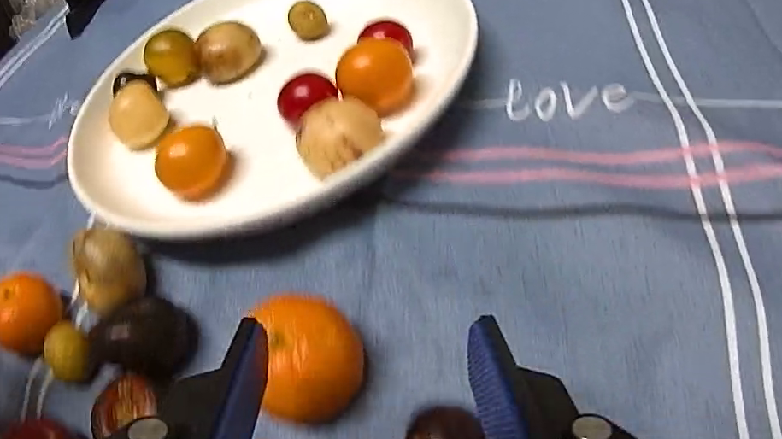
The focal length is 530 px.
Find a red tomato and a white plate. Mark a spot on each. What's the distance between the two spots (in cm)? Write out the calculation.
Red tomato: at (308, 89), depth: about 26.0 cm
White plate: at (280, 178), depth: about 26.2 cm
Gap across the image: about 4.7 cm
Depth gap = 26.2 - 26.0 = 0.2 cm
Distance = sqrt(gap across the image^2 + depth gap^2) = sqrt(4.7^2 + 0.2^2) = 4.7 cm
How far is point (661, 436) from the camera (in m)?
0.142
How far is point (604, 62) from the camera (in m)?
0.259
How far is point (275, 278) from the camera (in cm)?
22.7
